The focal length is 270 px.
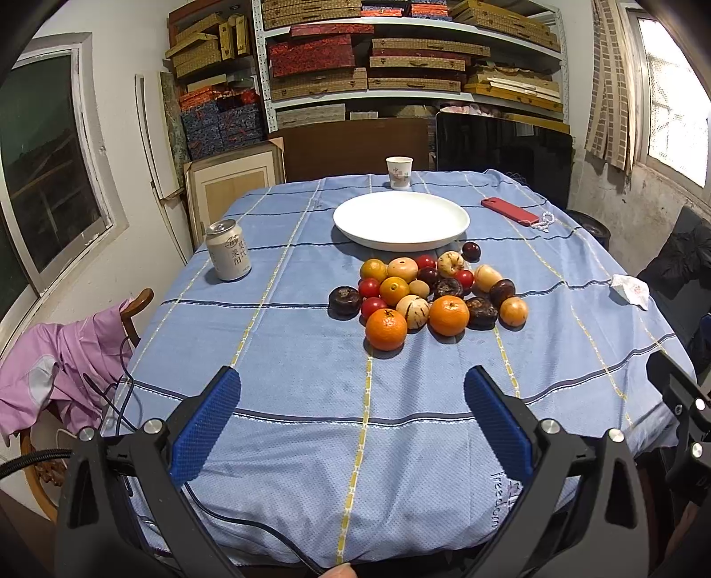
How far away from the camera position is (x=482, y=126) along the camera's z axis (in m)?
1.166

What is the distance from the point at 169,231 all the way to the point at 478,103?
2.010 metres

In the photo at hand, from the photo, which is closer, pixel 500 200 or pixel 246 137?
pixel 500 200

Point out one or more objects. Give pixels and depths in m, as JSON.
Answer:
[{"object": "paper cup", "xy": [399, 173], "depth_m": 0.664}, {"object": "red phone", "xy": [508, 209], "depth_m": 0.559}, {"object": "drink can", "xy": [229, 251], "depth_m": 0.393}, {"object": "empty white plate", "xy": [401, 219], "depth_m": 0.532}]

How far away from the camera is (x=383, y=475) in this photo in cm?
18.3

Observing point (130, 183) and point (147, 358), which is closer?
point (147, 358)

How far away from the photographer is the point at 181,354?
0.302 m

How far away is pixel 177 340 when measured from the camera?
319 mm

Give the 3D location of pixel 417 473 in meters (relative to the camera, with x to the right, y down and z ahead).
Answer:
(0.053, 0.144, 0.180)

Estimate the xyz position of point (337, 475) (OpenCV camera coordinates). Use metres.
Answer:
(-0.011, 0.147, 0.186)

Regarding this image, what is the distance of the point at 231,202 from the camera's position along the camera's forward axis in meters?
1.425

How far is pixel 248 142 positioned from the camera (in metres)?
1.392

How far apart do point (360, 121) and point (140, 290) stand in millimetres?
1490

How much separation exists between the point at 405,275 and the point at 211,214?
4.898ft

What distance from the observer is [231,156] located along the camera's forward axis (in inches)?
52.23

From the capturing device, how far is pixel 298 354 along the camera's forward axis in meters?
0.298

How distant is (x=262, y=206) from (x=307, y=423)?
0.606 meters
